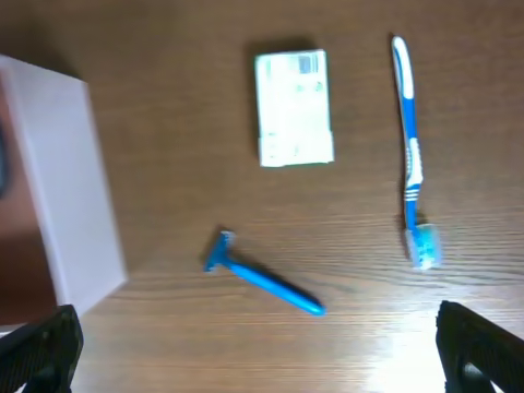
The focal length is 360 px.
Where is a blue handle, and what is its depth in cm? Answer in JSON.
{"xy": [264, 282], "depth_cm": 31.1}
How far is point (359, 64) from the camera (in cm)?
29.5
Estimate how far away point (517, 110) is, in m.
0.29
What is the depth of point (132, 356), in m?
0.35
